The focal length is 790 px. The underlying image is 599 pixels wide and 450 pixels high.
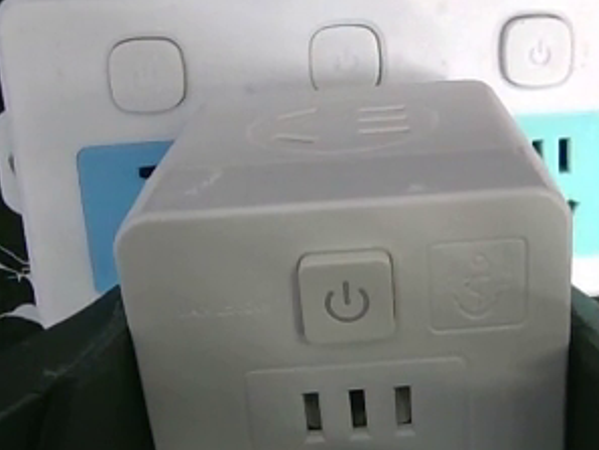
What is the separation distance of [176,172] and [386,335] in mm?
39

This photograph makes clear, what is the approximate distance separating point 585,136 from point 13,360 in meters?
0.128

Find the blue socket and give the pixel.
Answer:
(120,200)

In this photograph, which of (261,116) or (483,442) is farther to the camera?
(261,116)

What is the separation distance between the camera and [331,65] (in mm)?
167

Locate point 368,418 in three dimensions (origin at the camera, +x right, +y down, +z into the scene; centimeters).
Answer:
(1.0, 2.6, 10.9)

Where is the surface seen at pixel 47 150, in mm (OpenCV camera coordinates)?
(-53, -16, 171)

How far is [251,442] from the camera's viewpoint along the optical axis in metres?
0.111

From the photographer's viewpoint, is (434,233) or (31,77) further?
(31,77)

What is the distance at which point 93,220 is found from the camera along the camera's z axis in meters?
0.174

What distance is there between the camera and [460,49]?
16.6 centimetres

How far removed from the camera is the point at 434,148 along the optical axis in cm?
11.5

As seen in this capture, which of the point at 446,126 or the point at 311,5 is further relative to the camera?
the point at 311,5

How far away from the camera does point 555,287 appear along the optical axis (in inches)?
3.96

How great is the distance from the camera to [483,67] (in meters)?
0.167

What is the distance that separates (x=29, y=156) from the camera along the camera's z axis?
0.171 metres

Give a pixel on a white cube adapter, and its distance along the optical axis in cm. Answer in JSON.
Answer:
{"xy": [341, 321], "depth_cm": 10.3}

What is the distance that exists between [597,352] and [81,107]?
0.115 m
